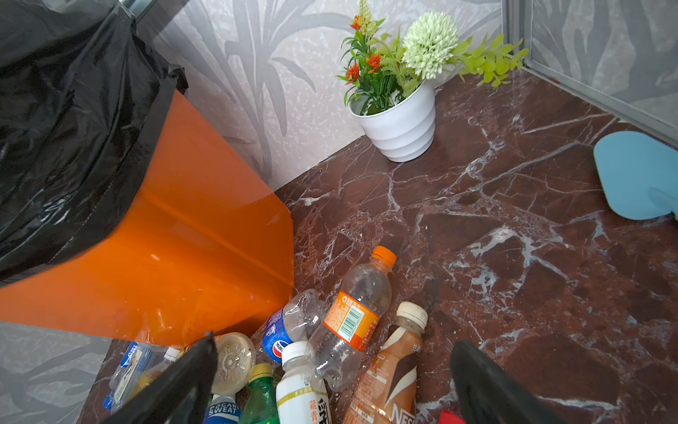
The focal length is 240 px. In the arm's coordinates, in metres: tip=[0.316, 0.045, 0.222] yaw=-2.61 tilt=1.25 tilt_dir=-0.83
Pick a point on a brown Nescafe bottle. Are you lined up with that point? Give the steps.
Brown Nescafe bottle: at (382, 402)
Going straight down, the gripper lands at: (444, 402)
Error right in the image ≈ -0.042 m
Error up in the image ≈ -0.002 m
Image right, in the arm's axes = (cos(yaw), sin(yaw)) = (cos(-2.61), sin(-2.61)) = (-0.862, -0.507)
Image up, in the arm's axes = (-sin(yaw), cos(yaw)) = (0.507, -0.862)
Move = error right * image right + error up * image up = -0.042 * (-0.862, -0.507) + (-0.002) * (0.507, -0.862) = (0.035, 0.023) m
New position = tip + move = (0.316, 0.045) + (0.035, 0.023) = (0.351, 0.068) m
Distance to move = sqrt(0.035^2 + 0.023^2) = 0.042 m
Lined up (within 0.02 m)? 0.042 >= 0.02, so no
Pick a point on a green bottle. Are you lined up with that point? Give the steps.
Green bottle: at (262, 410)
Going straight down, the gripper lands at: (444, 402)
Error right in the image ≈ -0.191 m
Error up in the image ≈ 0.000 m
Image right, in the arm's axes = (cos(yaw), sin(yaw)) = (cos(-2.61), sin(-2.61)) = (-0.862, -0.507)
Image up, in the arm's axes = (-sin(yaw), cos(yaw)) = (0.507, -0.862)
Move = error right * image right + error up * image up = -0.191 * (-0.862, -0.507) + 0.000 * (0.507, -0.862) = (0.165, 0.097) m
New position = tip + move = (0.316, 0.045) + (0.165, 0.097) = (0.481, 0.142) m
Distance to move = sqrt(0.165^2 + 0.097^2) = 0.191 m
Lined up (within 0.02 m)? 0.191 >= 0.02, so no
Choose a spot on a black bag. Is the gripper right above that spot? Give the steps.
Black bag: at (88, 86)
Going straight down, the gripper lands at: (444, 402)
Error right in the image ≈ -0.174 m
Error up in the image ≈ 0.199 m
Image right, in the arm's axes = (cos(yaw), sin(yaw)) = (cos(-2.61), sin(-2.61)) = (-0.862, -0.507)
Image up, in the arm's axes = (-sin(yaw), cos(yaw)) = (0.507, -0.862)
Move = error right * image right + error up * image up = -0.174 * (-0.862, -0.507) + 0.199 * (0.507, -0.862) = (0.251, -0.083) m
New position = tip + move = (0.316, 0.045) + (0.251, -0.083) = (0.567, -0.038) m
Distance to move = sqrt(0.251^2 + (-0.083)^2) = 0.264 m
Lined up (within 0.02 m)? 0.264 >= 0.02, so no
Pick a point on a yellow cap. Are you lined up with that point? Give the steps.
Yellow cap: at (262, 370)
Going straight down, the gripper lands at: (444, 402)
Error right in the image ≈ -0.208 m
Error up in the image ≈ 0.040 m
Image right, in the arm's axes = (cos(yaw), sin(yaw)) = (cos(-2.61), sin(-2.61)) = (-0.862, -0.507)
Image up, in the arm's axes = (-sin(yaw), cos(yaw)) = (0.507, -0.862)
Move = error right * image right + error up * image up = -0.208 * (-0.862, -0.507) + 0.040 * (0.507, -0.862) = (0.200, 0.071) m
New position = tip + move = (0.316, 0.045) + (0.200, 0.071) = (0.516, 0.116) m
Distance to move = sqrt(0.200^2 + 0.071^2) = 0.212 m
Lined up (within 0.02 m)? 0.212 >= 0.02, so no
